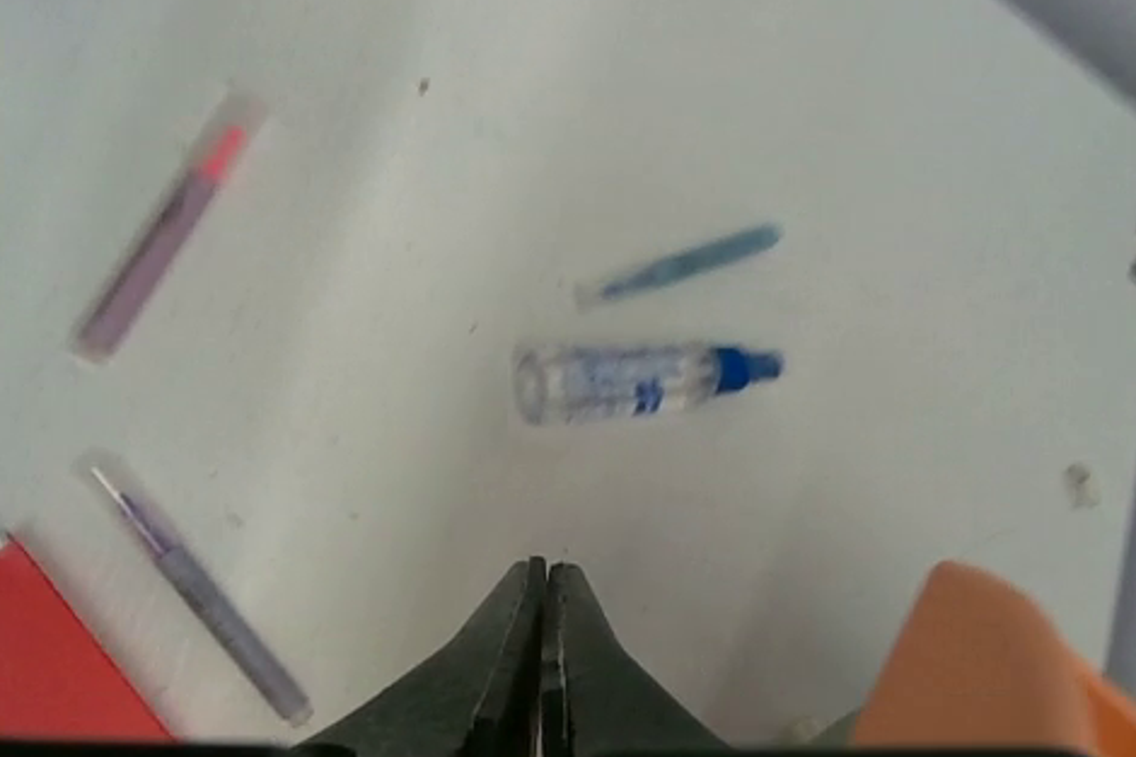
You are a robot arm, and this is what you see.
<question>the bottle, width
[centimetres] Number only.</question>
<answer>3.2</answer>
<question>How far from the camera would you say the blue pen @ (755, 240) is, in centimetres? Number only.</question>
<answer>47.0</answer>
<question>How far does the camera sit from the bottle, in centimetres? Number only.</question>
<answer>39.6</answer>
